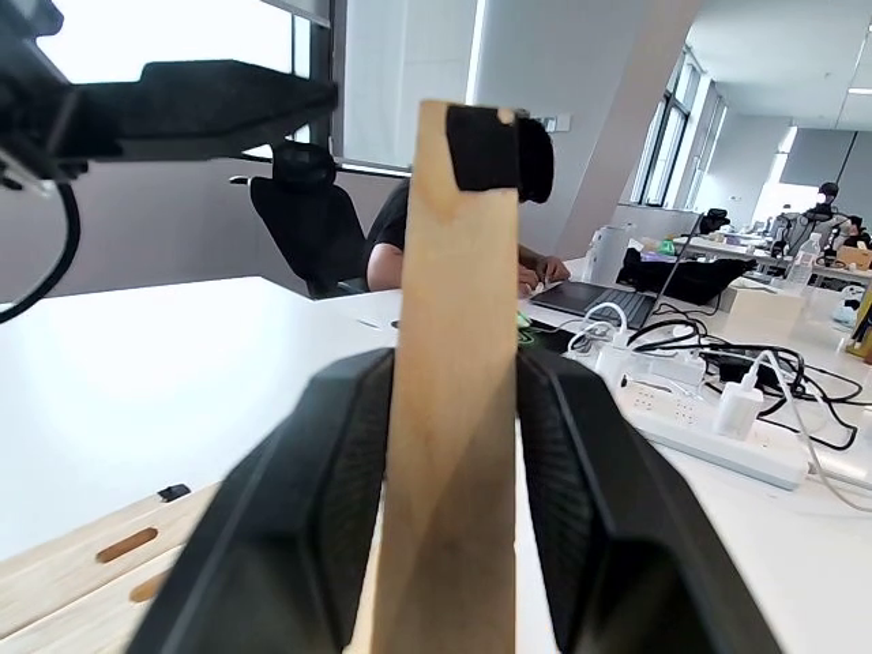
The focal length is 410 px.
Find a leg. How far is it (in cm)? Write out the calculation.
Position in the image: (458, 410)
Endpoints: (394, 376), (514, 377)
Size in the image = √((514 - 394)² + (377 - 376)²) = 120 px
Actual size ≈ 2.6 cm
Depth = focal length × actual size / size in the image = 410 × 2.6 / 120 = 8.9 cm
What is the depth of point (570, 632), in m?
0.064
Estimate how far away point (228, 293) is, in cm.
71.6
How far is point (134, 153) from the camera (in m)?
0.108
